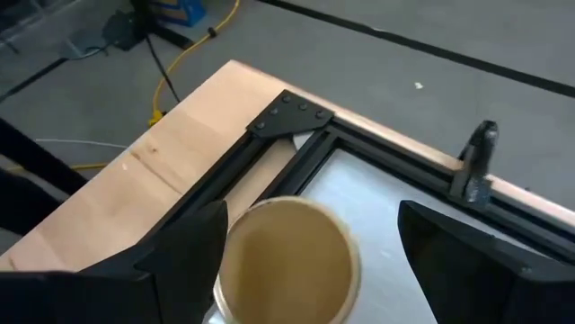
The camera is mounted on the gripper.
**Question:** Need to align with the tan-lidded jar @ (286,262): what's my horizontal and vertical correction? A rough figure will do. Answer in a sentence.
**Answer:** Aiming the tool tip at the tan-lidded jar @ (286,262) without moving forward requires 0.01 metres left and 0.02 metres down.

